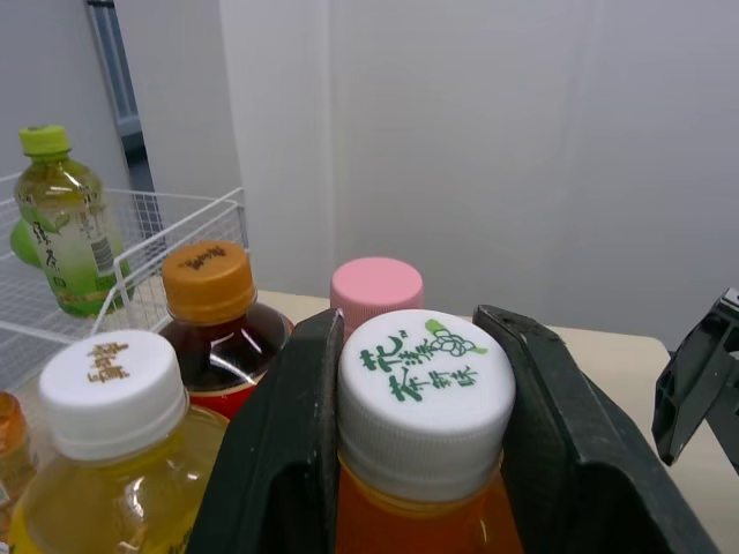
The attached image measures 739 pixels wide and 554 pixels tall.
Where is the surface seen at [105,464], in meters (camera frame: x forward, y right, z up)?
(0.104, -0.061, -0.043)

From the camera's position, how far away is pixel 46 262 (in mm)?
378

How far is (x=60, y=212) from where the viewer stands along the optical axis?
0.346 metres

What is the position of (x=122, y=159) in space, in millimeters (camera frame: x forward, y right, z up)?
(916, -504, 239)

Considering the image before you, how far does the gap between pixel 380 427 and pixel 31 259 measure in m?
0.493

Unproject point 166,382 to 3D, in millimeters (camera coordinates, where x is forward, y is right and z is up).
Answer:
(107, -48, -25)

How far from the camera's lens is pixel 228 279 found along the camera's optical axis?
0.153 metres

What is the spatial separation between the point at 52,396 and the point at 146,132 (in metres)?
0.914

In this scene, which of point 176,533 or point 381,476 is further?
point 176,533

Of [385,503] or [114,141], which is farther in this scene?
[114,141]

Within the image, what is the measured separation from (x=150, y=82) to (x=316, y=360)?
0.919 metres

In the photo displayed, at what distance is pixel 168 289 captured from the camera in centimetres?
15.2

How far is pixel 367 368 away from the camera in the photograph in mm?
78

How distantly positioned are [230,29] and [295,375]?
82.9 cm

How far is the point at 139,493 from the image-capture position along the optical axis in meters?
0.110

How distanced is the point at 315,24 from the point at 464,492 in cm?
114.0

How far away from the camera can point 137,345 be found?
113mm

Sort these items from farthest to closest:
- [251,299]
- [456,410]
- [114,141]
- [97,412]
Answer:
[114,141] → [251,299] → [97,412] → [456,410]

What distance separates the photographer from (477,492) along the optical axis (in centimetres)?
7.7

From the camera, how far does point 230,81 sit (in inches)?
30.34

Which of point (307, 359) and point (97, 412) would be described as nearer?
point (307, 359)

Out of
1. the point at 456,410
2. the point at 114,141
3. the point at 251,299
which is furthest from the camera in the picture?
the point at 114,141

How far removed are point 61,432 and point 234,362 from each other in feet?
0.213
